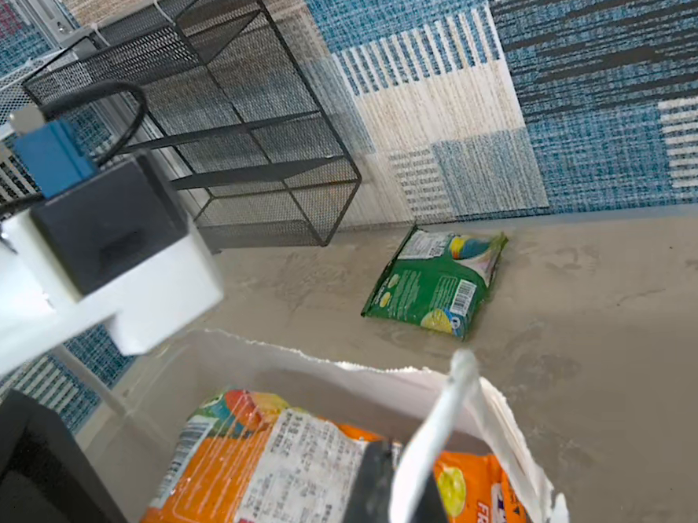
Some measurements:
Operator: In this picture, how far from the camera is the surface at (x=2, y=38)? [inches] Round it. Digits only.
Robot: 30
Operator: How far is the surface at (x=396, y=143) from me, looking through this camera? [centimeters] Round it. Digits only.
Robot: 70
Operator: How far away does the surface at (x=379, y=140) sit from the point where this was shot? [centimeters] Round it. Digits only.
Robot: 71
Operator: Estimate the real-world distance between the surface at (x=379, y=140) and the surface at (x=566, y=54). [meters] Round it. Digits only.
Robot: 0.27
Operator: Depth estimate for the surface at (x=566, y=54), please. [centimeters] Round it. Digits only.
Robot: 52
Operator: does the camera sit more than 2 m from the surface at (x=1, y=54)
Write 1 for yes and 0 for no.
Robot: 0
